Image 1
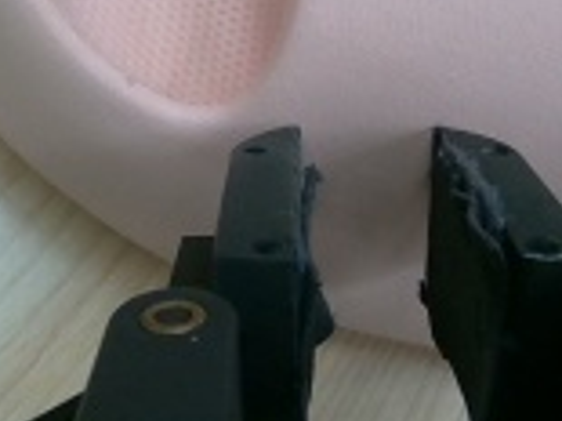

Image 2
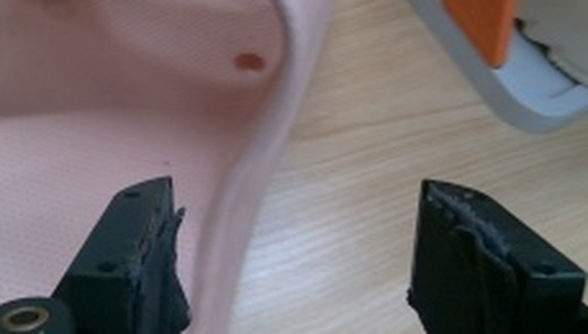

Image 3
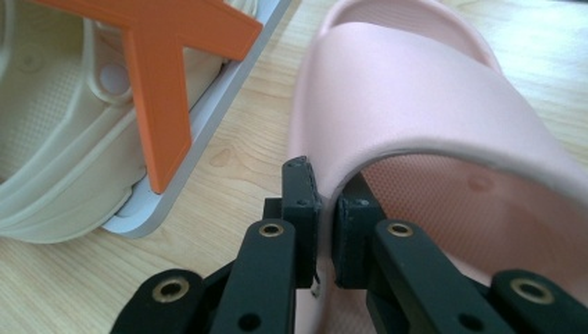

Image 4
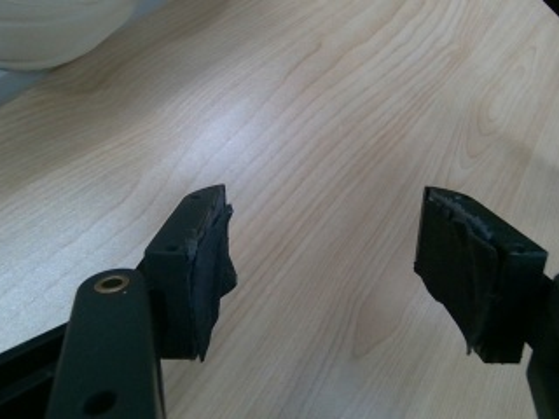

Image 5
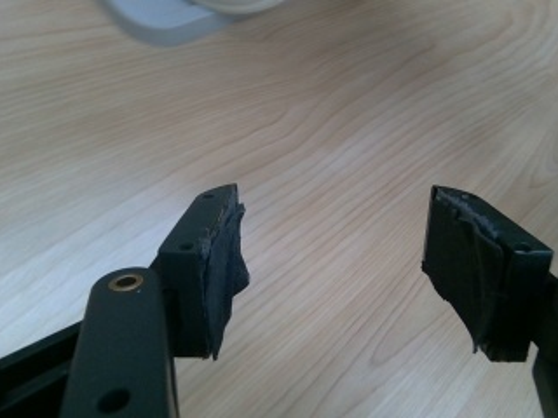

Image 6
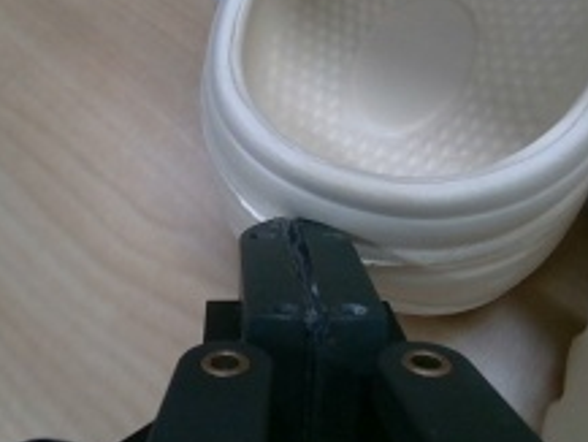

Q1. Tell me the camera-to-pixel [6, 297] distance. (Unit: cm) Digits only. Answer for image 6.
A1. 16.2

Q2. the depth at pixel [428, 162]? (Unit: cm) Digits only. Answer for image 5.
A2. 23.6

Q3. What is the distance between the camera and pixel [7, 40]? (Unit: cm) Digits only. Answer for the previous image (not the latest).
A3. 17.6

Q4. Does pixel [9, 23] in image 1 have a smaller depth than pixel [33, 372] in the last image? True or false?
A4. true

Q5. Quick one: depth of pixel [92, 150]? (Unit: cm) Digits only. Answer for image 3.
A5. 15.7

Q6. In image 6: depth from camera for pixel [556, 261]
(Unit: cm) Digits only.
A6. 15.2

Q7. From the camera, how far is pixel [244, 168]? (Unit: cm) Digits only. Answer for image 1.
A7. 9.2

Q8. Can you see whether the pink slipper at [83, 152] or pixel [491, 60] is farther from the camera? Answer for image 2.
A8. pixel [491, 60]

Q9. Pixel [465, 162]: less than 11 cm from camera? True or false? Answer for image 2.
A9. false

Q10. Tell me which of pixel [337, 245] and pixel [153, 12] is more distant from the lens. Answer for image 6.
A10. pixel [153, 12]

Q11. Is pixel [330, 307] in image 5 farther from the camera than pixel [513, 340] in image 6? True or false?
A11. true

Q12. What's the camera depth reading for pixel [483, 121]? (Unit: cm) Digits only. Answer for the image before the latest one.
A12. 27.2

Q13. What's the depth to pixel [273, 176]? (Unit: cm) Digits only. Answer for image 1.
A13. 9.0

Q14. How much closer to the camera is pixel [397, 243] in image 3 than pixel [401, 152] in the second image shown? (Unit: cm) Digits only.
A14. 15.4

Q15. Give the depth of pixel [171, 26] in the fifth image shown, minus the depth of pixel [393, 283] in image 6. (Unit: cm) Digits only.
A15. 8.1

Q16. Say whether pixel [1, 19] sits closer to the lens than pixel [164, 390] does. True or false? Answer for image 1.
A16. false

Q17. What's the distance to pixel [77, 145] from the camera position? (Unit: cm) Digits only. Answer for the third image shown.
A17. 15.2

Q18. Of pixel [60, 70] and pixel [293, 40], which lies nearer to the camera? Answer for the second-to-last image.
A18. pixel [60, 70]

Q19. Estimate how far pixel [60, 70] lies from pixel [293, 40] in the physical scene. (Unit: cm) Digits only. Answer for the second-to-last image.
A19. 13.2

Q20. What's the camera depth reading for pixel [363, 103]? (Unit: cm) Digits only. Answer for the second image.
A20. 22.6

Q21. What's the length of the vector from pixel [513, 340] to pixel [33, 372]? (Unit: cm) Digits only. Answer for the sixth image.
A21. 12.2

